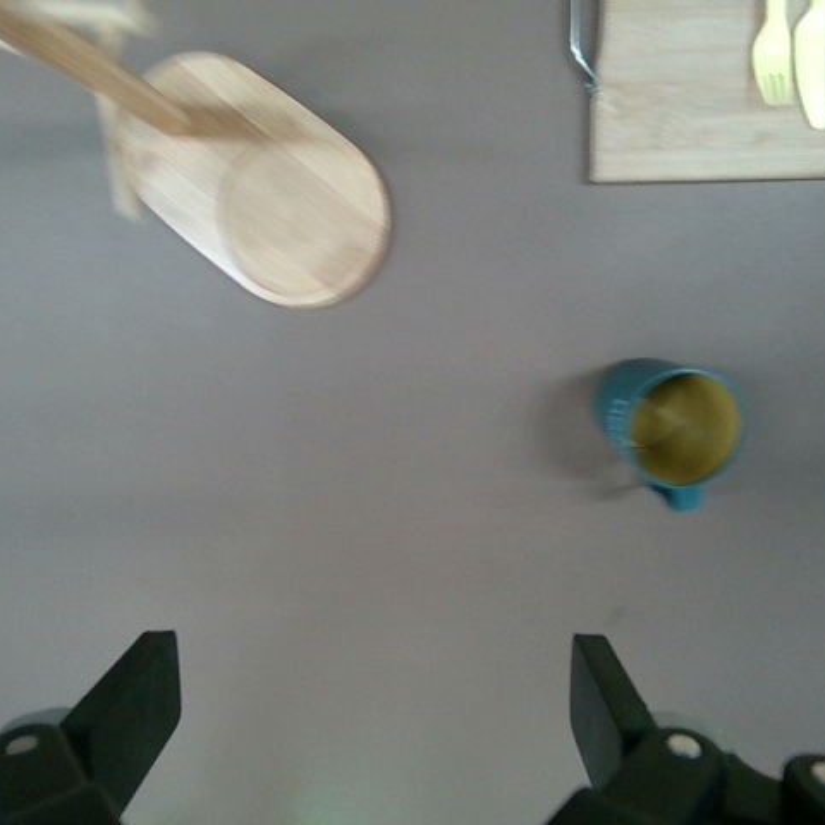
Is it true that the cup is anywhere but the right half of the image?

no

With two side-by-side cameras at this spot, which would have the bigger pixel offset between views: the handle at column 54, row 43 or the cup?

the handle

If you tore the picture into two strips with a vertical tear separating the handle from the cup, which strip would the cup be on, the right or left strip?

right

In a camera coordinate system whose z axis points into the scene, would the cup sit at a lower z than the handle?

no

Is the handle most distant from the right or left edge of the photo?

right

